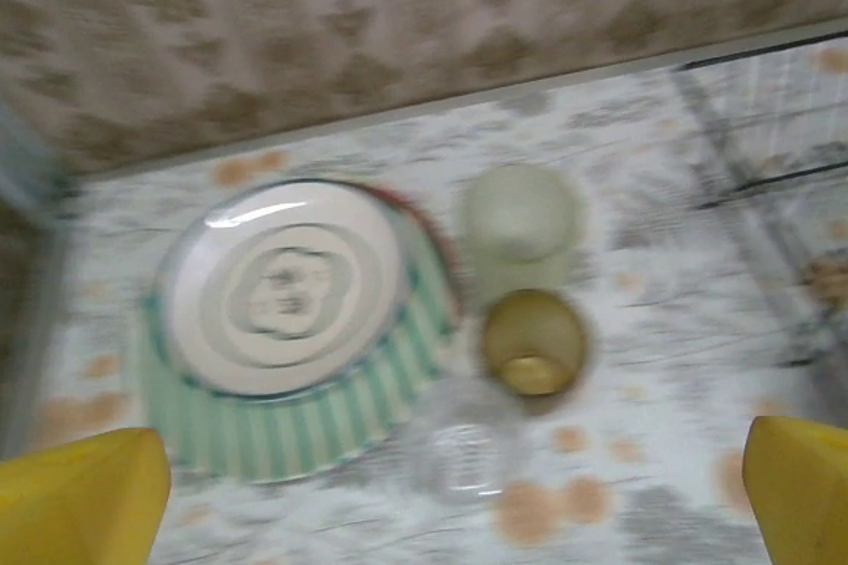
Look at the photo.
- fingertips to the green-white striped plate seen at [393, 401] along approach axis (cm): 24.3
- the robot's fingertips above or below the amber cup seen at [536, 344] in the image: below
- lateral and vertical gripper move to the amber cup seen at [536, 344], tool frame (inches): right by 2.2, down by 5.5
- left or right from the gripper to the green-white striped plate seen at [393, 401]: left
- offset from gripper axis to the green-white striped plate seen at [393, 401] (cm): left by 3.6, down by 20.6
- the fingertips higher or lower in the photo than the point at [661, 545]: higher
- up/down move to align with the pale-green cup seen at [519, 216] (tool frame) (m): down by 0.076
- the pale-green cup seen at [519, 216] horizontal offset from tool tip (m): right by 0.048
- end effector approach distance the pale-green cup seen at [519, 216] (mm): 270
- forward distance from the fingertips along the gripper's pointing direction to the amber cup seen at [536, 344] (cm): 22.1
